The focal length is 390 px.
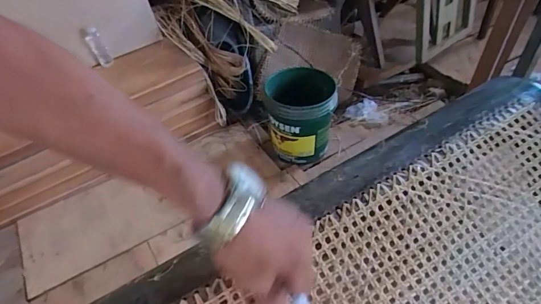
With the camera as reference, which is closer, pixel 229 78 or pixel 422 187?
pixel 422 187

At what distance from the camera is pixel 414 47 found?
2.130 metres

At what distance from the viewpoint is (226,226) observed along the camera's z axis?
1.012 ft

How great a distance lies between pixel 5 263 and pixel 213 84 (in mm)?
1100

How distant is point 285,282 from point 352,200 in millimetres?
147

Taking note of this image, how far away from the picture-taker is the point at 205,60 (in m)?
1.773

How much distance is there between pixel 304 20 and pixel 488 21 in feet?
3.733

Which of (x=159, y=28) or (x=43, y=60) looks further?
(x=159, y=28)

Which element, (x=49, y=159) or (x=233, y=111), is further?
(x=233, y=111)

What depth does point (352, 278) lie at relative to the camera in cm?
41.1

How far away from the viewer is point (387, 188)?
1.507 ft

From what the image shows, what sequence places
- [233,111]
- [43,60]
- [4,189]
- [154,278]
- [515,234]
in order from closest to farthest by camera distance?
[43,60]
[154,278]
[515,234]
[4,189]
[233,111]

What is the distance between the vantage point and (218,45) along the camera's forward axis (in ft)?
5.787

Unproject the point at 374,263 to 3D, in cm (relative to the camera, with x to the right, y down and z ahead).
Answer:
(11.4, 12.1, 42.2)

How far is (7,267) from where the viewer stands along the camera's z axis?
56.18 inches

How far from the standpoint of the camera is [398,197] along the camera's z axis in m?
0.454

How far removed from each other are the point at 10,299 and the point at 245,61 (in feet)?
4.226

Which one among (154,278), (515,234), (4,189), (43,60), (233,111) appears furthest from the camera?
(233,111)

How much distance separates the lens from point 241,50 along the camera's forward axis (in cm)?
174.3

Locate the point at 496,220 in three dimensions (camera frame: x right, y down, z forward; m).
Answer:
(0.271, 0.082, 0.464)

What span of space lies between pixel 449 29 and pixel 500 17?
0.494m

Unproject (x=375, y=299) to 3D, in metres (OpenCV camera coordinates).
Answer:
(0.110, 0.155, 0.406)

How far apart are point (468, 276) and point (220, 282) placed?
0.275 m
